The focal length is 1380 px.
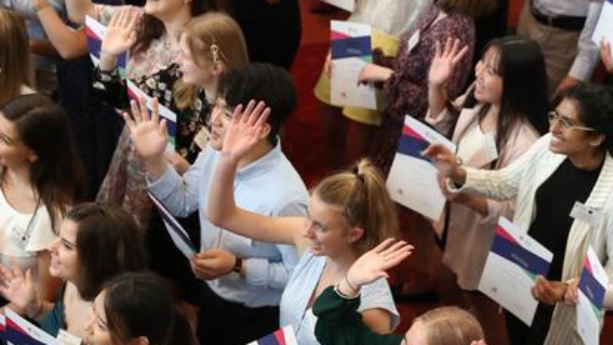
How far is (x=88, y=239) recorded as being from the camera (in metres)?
3.98

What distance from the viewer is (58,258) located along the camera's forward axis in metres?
4.03

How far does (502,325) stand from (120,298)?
86.8 inches

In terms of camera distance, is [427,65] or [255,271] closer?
[255,271]

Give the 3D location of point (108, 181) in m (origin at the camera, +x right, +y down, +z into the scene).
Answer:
(-0.74, 0.03, 5.19)

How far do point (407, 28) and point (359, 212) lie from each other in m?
1.98

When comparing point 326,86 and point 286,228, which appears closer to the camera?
point 286,228

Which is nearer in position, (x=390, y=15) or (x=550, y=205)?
(x=550, y=205)

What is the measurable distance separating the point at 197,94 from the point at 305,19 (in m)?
3.37

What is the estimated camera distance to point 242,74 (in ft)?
14.6

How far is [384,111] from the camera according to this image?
18.8ft

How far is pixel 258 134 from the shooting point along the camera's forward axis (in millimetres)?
4195

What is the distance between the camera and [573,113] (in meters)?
4.31

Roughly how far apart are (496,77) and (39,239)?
1634 mm

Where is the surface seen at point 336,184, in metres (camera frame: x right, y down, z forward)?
(0.09, 0.03, 3.96)

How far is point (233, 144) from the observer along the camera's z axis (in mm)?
4171

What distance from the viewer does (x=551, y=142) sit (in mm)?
4417

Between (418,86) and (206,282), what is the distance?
1346 millimetres

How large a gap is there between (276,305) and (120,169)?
987 millimetres

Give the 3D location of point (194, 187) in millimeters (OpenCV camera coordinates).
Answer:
(-379, 50, 4718)

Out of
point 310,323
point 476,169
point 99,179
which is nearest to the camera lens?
point 310,323

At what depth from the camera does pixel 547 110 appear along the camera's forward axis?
4.87 m

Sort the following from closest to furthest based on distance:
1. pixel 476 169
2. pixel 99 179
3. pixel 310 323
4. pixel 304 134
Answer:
pixel 310 323
pixel 476 169
pixel 99 179
pixel 304 134
